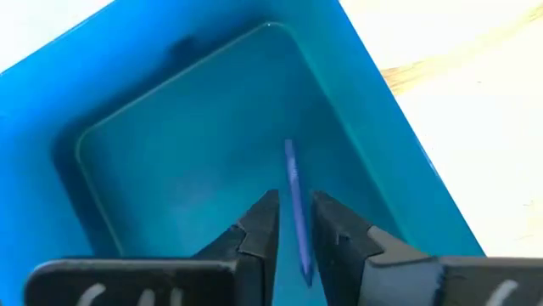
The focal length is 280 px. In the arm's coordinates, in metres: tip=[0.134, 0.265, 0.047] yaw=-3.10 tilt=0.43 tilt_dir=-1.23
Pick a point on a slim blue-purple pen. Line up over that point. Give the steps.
Slim blue-purple pen: pixel (295, 191)
Spot straight below the gripper: (303, 192)
Gap right in the image ≈ -0.005 m
Gap up in the image ≈ 0.001 m
Image right, in the arm's axes = (cos(yaw), sin(yaw)) = (cos(-3.10), sin(-3.10)) = (-0.999, -0.042)
Image up, in the arm's axes = (-sin(yaw), cos(yaw)) = (0.042, -0.999)
Move = gap right × image right + gap up × image up = -0.005 × (-0.999, -0.042) + 0.001 × (0.042, -0.999) = (0.005, -0.001) m
New position = tip + move = (0.134, 0.265) + (0.005, -0.001) = (0.139, 0.264) m
Distance to move = √(0.005² + (-0.001)²) = 0.005 m
Already lined up (within 0.02 m)? 0.005 < 0.02, so yes
